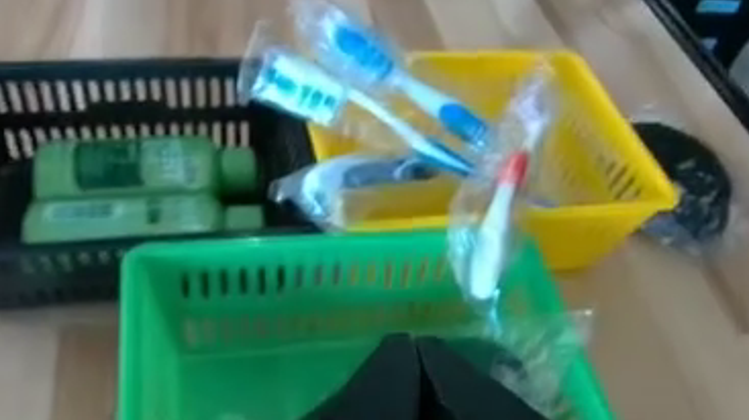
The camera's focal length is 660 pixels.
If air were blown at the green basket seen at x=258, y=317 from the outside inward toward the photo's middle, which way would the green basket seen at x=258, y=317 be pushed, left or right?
Right
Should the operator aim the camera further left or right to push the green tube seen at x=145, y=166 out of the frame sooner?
Right
